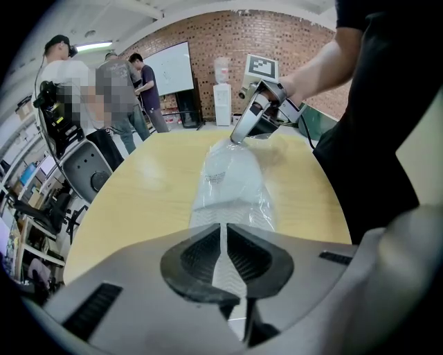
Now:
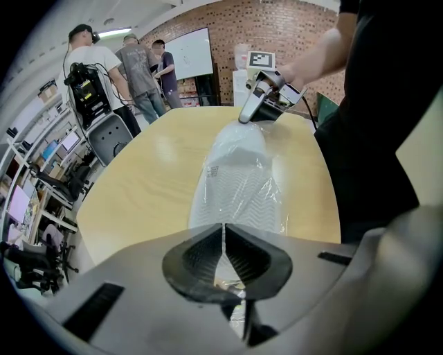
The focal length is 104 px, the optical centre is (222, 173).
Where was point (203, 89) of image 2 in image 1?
[185, 105]
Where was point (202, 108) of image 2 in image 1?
[188, 134]
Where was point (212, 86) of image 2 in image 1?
[193, 101]
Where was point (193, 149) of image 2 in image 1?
[187, 204]
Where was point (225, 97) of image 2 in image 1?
[207, 112]
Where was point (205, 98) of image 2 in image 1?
[188, 114]
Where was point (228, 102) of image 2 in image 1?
[209, 116]
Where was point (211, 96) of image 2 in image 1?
[193, 112]
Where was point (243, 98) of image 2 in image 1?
[225, 112]
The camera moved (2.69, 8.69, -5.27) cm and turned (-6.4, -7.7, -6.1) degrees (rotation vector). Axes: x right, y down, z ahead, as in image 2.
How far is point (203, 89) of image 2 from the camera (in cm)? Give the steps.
In image 1: (185, 105)
Lens distortion: too large to triangulate
Depth by eye ≈ 191.8 cm
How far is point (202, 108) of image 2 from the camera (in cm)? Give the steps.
In image 1: (188, 134)
Lens distortion: too large to triangulate
Depth by eye ≈ 40.7 cm
